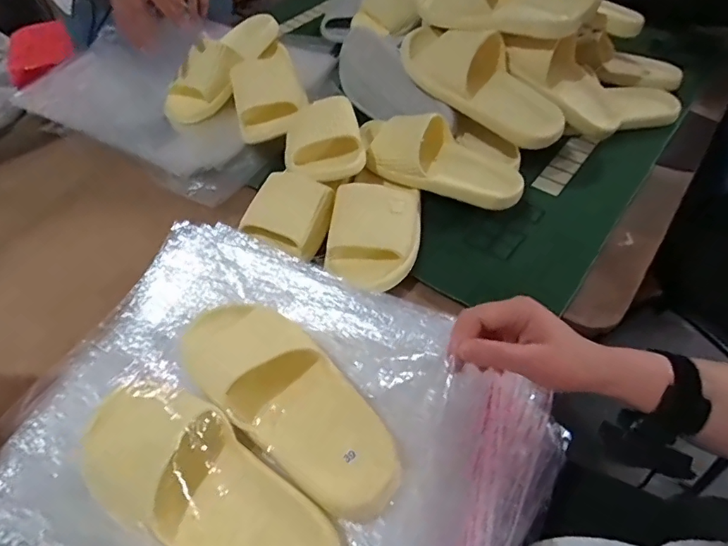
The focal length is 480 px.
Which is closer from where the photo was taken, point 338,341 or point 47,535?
point 47,535

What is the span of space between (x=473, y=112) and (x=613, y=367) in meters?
0.42

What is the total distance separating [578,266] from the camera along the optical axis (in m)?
0.60

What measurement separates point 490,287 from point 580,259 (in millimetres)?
123

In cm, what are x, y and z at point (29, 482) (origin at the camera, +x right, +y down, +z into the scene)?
(-28.2, 17.7, 41.1)

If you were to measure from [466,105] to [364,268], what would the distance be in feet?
0.96

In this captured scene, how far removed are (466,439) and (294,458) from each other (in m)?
0.15

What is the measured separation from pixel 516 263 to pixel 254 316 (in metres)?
0.33

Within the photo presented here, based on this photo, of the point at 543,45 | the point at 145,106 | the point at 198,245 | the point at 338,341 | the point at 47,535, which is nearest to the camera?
the point at 47,535

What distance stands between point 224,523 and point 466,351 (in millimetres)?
228

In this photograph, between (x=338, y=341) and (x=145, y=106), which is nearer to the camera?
(x=338, y=341)

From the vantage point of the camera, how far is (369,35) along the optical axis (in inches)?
30.02

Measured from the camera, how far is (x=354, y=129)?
0.64 m

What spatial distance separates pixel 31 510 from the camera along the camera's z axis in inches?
15.62

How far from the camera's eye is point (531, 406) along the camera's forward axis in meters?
0.49

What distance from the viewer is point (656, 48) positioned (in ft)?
3.46

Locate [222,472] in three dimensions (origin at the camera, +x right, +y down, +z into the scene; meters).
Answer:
(-0.111, 0.156, 0.382)

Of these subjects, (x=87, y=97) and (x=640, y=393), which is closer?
(x=640, y=393)

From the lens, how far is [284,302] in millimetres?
530

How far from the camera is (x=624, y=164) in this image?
0.75 m

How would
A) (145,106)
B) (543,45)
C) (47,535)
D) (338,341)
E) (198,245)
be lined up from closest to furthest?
(47,535)
(338,341)
(198,245)
(543,45)
(145,106)

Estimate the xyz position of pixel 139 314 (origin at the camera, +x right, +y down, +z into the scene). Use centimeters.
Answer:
(-24.6, 4.5, 53.2)

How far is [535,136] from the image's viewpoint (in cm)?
66.4
